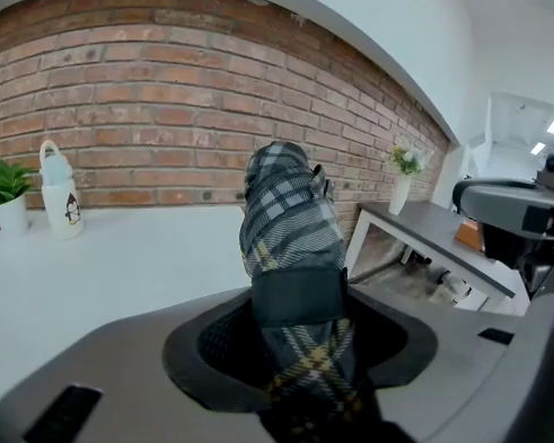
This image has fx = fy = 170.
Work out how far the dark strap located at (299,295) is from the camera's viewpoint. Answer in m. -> 0.078
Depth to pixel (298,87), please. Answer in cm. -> 49.1
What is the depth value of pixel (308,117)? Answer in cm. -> 56.1
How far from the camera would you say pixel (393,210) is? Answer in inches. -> 31.0
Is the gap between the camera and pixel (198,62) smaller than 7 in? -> no
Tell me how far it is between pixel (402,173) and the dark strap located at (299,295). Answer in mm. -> 924
